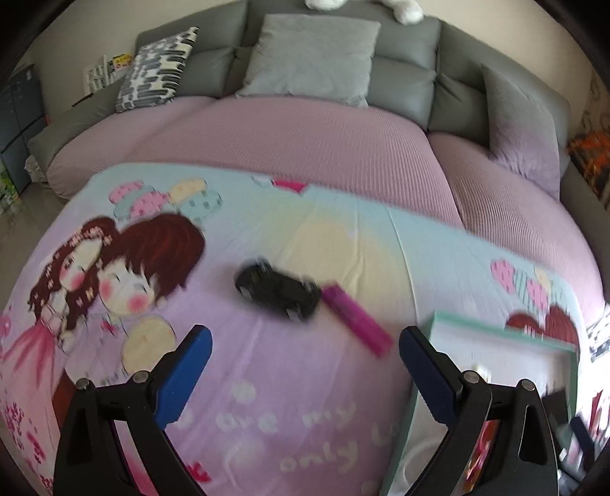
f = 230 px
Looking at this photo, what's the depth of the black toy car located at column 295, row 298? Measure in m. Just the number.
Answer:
0.185
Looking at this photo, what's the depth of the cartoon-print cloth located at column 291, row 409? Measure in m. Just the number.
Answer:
0.156
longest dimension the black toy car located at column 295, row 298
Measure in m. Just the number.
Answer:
0.071
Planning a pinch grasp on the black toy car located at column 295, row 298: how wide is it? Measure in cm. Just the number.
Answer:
3.2
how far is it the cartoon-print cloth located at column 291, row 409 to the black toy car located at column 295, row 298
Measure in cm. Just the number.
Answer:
8.9
